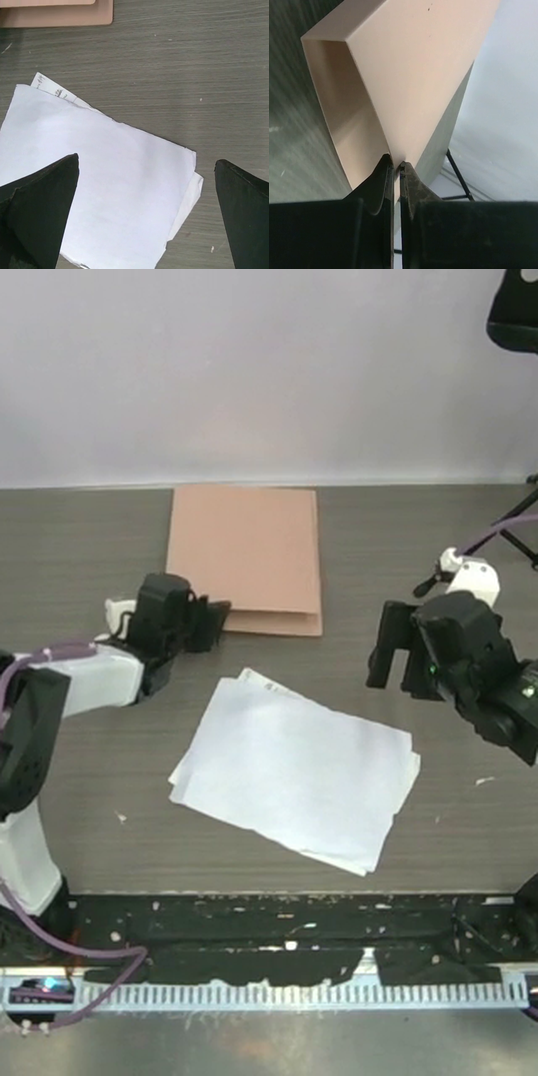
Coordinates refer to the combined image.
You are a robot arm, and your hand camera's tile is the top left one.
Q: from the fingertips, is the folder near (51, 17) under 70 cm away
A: Yes
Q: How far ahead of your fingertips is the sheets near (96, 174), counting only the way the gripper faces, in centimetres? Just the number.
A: 9.4
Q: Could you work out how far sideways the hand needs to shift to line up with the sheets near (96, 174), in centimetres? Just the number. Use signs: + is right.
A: -7.4
